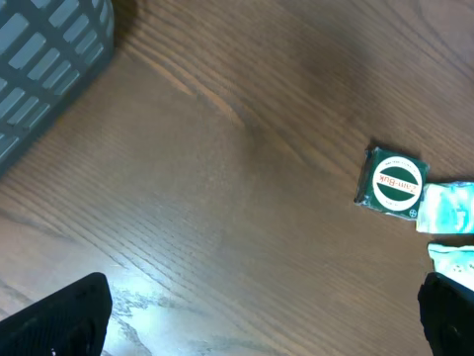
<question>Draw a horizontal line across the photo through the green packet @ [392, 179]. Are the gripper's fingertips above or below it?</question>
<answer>Below</answer>
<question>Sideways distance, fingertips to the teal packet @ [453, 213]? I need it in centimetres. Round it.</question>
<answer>Right: 20 centimetres</answer>
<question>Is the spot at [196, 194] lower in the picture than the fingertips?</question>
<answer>No</answer>
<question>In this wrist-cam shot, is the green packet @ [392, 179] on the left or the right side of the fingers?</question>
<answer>Right</answer>
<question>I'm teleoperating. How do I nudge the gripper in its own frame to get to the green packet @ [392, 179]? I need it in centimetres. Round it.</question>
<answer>Right: 13 centimetres, then down: 7 centimetres, then forward: 23 centimetres</answer>
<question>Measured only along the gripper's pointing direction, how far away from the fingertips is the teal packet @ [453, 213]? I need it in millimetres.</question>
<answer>212 millimetres</answer>
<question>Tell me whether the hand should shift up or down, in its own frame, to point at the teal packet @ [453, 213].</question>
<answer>Down</answer>
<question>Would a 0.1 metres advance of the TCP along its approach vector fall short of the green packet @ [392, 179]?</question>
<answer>Yes</answer>
